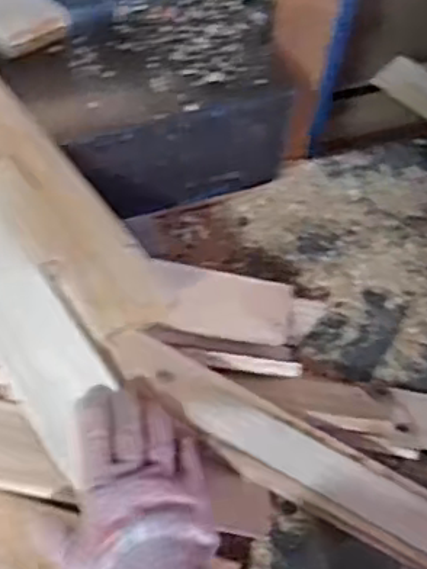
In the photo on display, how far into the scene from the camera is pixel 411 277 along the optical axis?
0.982 metres

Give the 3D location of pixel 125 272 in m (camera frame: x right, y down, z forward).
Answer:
(-0.066, -0.009, 0.616)

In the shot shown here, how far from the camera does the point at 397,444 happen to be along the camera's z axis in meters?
0.767

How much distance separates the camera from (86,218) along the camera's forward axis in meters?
0.644

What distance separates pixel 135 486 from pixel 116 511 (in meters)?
0.025

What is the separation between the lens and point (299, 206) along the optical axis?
3.370ft

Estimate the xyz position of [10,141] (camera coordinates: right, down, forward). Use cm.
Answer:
(-16.8, -11.9, 67.2)

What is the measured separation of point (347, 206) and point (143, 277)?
1.565ft

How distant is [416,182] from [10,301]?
25.28 inches

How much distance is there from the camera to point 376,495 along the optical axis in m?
0.691

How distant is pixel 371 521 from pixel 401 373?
252mm

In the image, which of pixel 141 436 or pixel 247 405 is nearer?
pixel 141 436

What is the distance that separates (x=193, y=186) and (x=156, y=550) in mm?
400

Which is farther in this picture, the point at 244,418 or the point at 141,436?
the point at 244,418

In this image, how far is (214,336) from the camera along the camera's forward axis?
75.3 centimetres

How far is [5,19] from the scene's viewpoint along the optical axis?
0.796 metres

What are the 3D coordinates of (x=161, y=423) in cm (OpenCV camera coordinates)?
(-3.9, 10.4, 61.5)

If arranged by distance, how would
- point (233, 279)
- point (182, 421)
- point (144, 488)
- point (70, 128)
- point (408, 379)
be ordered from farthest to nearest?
point (408, 379) → point (233, 279) → point (70, 128) → point (182, 421) → point (144, 488)

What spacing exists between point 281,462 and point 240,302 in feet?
0.568

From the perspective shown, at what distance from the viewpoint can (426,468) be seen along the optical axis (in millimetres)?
837

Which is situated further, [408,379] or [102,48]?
[408,379]

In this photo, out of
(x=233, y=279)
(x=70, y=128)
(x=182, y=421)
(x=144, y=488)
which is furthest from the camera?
(x=233, y=279)

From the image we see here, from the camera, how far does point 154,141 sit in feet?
2.499
